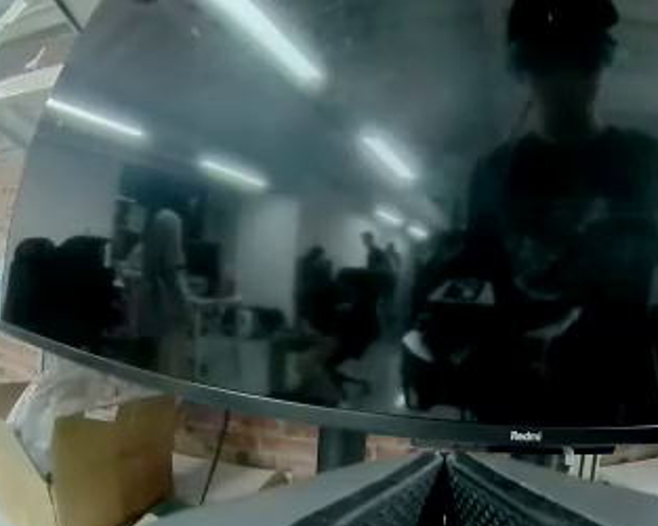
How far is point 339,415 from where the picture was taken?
0.689 ft

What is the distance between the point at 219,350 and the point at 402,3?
34.0 centimetres

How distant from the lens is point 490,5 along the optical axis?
22.2 centimetres

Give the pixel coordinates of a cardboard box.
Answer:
(89, 470)

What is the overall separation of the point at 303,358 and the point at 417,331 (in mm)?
84

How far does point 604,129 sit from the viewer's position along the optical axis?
0.565 ft

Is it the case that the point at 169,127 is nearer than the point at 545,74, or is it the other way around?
the point at 545,74

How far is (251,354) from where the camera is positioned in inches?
9.55

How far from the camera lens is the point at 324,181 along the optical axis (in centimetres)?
24.6

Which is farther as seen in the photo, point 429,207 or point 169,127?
point 169,127

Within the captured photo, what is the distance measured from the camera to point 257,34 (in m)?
0.301

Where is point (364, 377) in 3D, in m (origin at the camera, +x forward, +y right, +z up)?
(0.211, 0.022, -0.079)

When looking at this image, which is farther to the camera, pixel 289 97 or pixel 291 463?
pixel 291 463

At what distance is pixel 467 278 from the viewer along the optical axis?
198mm

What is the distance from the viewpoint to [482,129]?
20.8 centimetres

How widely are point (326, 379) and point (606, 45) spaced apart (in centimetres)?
36.3

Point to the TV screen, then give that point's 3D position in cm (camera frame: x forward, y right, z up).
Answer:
[404, 125], at (23.1, 5.2, 10.6)

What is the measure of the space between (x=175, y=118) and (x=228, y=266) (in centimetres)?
16.8

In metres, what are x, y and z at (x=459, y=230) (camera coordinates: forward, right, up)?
(0.203, 0.087, 0.024)
